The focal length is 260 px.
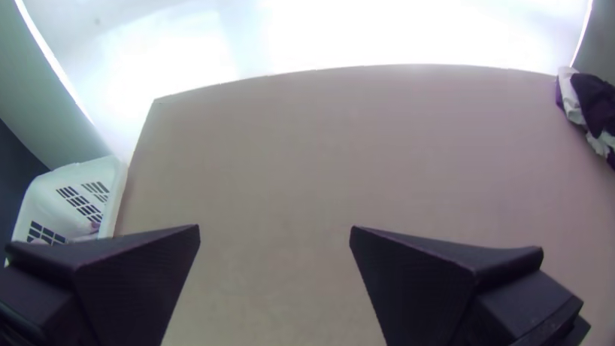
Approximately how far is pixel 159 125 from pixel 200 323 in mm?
346

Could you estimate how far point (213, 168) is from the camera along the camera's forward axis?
1.139ft

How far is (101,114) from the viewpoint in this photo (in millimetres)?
623

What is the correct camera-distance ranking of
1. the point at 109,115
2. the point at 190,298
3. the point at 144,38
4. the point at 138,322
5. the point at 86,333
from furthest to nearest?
the point at 109,115, the point at 144,38, the point at 190,298, the point at 138,322, the point at 86,333

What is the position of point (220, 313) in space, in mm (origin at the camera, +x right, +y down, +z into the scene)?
(-89, 153, 240)

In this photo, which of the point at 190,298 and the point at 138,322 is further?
the point at 190,298

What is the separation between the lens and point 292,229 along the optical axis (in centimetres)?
29.4

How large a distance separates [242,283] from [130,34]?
0.602 meters

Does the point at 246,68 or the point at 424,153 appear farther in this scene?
the point at 246,68

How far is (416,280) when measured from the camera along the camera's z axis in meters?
0.066

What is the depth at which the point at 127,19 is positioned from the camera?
0.412 metres

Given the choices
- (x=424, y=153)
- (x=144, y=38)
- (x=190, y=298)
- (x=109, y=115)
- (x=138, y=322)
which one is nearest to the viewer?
(x=138, y=322)

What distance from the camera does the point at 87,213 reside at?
46.3cm

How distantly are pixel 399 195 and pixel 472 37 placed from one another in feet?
1.897

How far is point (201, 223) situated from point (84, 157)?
0.915 m

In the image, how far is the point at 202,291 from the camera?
253mm

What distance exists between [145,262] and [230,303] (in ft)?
0.726

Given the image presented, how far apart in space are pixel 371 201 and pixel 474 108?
287 mm

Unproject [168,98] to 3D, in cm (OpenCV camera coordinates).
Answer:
(-27.6, -15.2, 45.4)

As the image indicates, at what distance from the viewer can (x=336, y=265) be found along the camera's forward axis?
26.8 cm

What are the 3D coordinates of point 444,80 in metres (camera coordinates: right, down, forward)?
(0.278, -0.179, 0.441)

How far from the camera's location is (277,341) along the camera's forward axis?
8.80 inches
